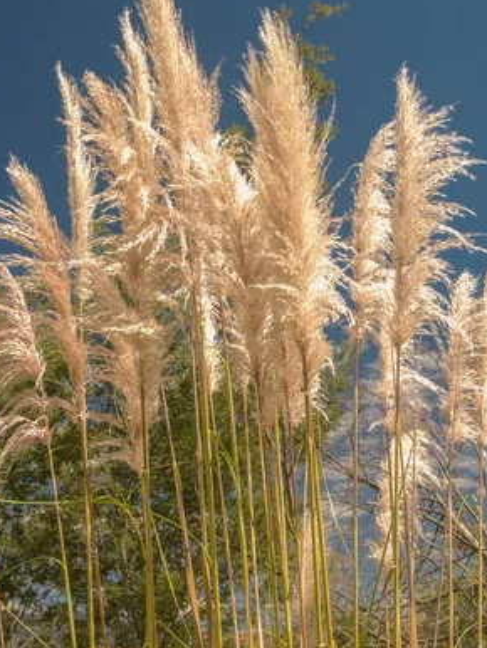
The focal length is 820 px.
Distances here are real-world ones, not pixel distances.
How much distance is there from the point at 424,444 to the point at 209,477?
120cm

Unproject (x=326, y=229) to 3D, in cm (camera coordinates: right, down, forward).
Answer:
(22, -25, 217)

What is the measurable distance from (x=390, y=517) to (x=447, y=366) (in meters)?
0.58

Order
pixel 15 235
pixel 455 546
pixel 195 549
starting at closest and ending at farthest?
1. pixel 15 235
2. pixel 455 546
3. pixel 195 549

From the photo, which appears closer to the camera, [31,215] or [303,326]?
[303,326]

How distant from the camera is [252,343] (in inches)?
88.3

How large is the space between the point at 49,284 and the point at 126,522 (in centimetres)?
912

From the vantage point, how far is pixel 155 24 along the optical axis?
2.39 m

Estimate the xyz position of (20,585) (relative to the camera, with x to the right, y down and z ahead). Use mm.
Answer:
(-3243, 3803, 11909)

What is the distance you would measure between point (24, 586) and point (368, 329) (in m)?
11.2

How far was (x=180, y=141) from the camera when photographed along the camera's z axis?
2.38 meters

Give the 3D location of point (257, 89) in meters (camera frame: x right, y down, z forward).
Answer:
(0.04, -0.61, 2.12)

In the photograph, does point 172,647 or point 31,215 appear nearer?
point 31,215

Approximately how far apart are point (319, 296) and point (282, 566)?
746 mm

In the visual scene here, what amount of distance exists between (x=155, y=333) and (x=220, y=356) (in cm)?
83

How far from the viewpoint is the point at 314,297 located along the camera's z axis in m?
2.12

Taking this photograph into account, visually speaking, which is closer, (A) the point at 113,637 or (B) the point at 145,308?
(B) the point at 145,308

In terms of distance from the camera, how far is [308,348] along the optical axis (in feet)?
7.10

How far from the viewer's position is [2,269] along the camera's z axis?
2804mm

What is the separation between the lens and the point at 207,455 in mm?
2438

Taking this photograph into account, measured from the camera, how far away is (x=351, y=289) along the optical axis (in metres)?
2.43

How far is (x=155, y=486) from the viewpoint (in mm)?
12164

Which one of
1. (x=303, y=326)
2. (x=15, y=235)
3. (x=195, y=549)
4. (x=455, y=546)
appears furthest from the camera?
(x=195, y=549)
